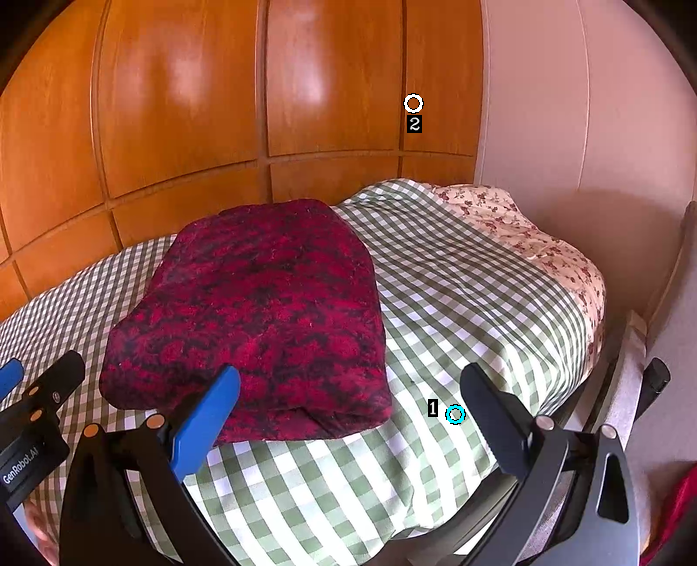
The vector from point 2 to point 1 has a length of 0.819 m.
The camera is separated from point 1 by 0.229 m.
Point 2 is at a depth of 0.655 m.
